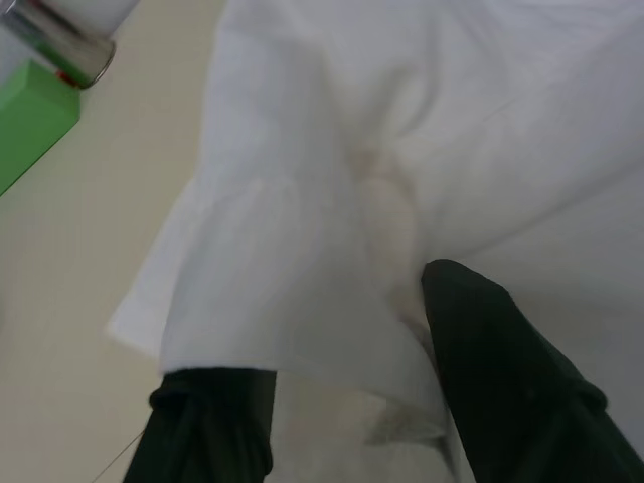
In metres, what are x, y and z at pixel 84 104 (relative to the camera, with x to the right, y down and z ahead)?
(-0.271, -0.159, 0.447)

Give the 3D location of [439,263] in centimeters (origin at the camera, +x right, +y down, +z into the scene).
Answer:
(2.3, 0.4, 8.0)

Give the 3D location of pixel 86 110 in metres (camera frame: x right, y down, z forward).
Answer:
(-0.262, -0.148, 0.436)

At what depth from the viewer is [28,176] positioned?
1.464ft

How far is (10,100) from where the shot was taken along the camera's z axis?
41.0 cm

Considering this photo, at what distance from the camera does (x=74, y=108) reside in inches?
17.52

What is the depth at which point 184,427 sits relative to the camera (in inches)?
2.62

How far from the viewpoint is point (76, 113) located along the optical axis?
44.2cm

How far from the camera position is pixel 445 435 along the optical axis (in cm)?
7.3

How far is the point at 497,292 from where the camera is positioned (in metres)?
0.074

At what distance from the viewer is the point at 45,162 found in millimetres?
437

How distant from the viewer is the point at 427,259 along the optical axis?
0.330ft
